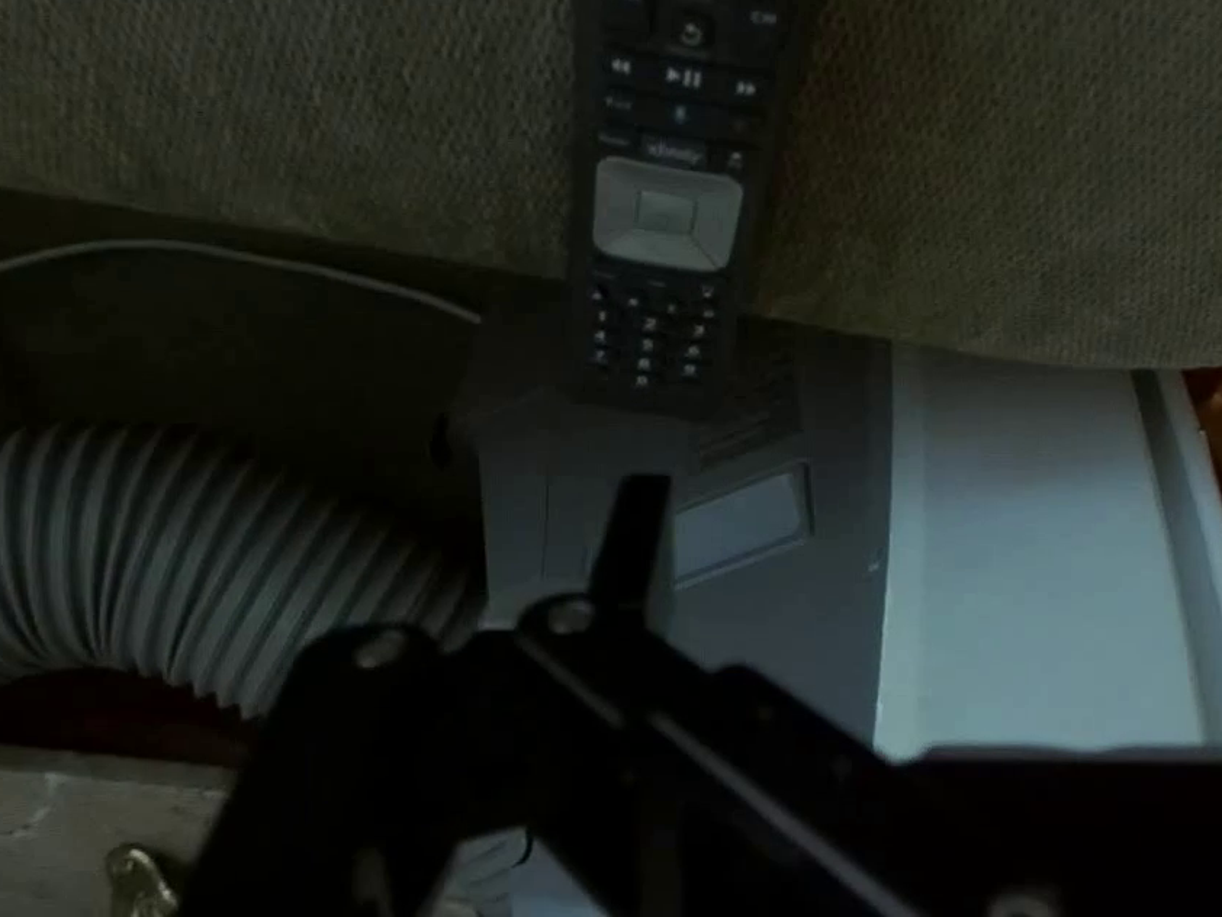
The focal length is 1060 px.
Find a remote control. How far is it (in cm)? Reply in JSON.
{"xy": [688, 134], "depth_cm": 22.8}
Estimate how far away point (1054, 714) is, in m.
0.310
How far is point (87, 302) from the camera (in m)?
1.004
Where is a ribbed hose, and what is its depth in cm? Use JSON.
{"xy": [150, 553], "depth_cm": 50.2}
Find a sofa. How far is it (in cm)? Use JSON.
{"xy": [1124, 118], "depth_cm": 26.0}
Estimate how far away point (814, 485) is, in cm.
43.4
